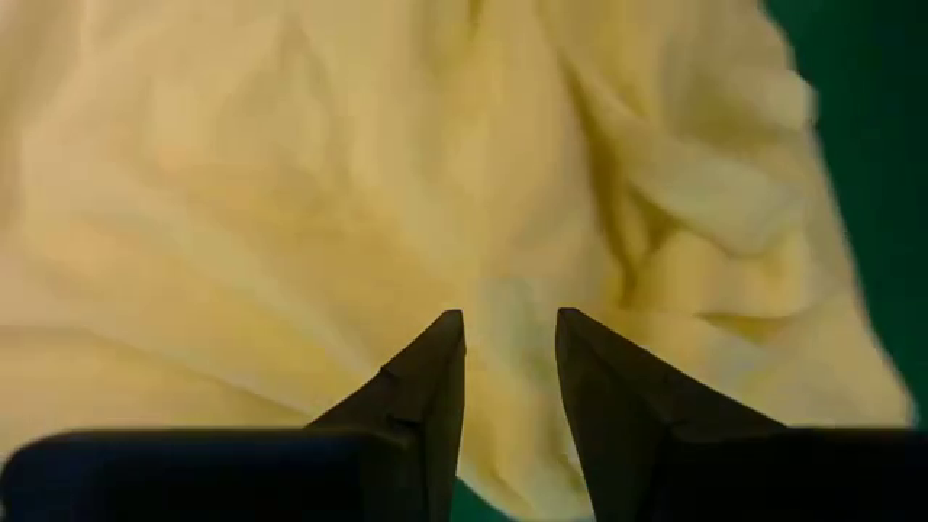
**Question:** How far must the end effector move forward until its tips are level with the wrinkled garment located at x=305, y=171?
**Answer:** approx. 0.096 m

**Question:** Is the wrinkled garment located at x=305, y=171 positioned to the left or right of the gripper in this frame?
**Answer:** left

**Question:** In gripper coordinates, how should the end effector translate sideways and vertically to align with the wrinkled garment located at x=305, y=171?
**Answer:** 0.075 m to the left, 0.023 m up

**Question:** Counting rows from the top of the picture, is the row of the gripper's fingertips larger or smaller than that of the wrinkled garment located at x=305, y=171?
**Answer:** larger

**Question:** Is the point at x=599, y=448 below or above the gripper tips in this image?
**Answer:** below

